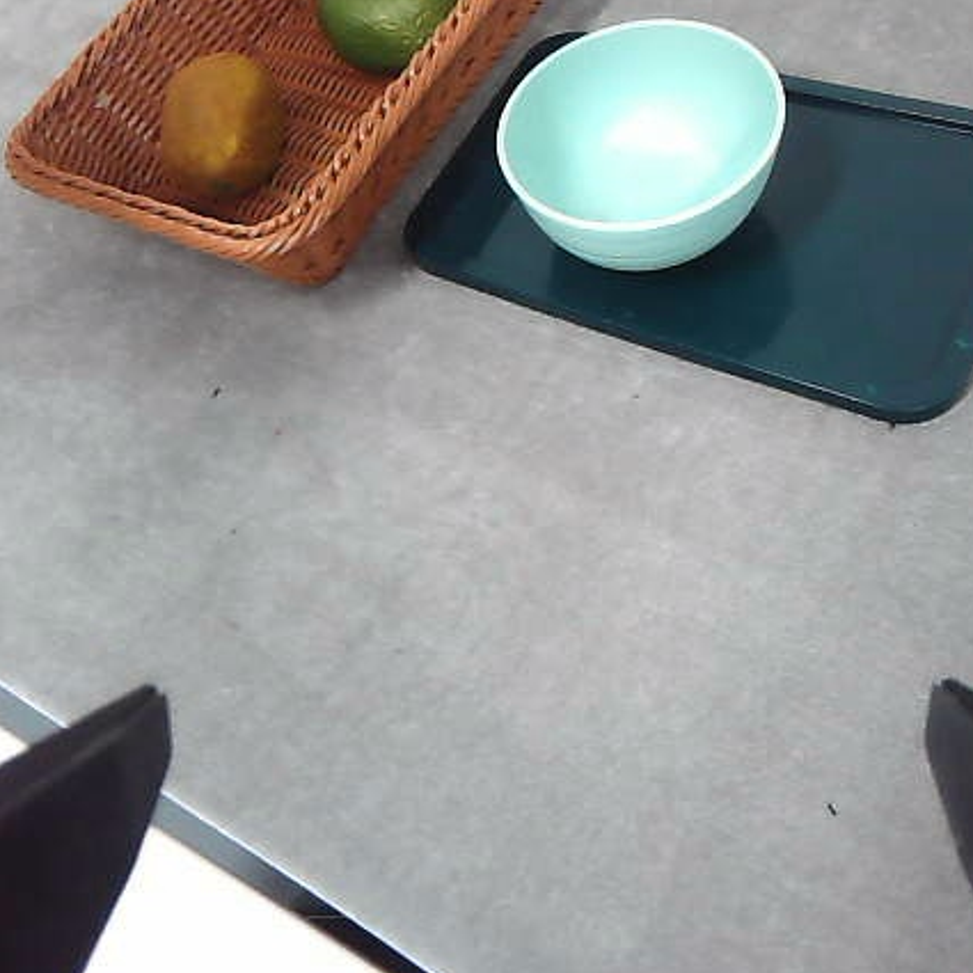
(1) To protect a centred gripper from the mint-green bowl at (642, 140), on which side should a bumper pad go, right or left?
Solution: right
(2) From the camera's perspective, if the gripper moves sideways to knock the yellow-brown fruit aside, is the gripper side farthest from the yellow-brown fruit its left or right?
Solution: right
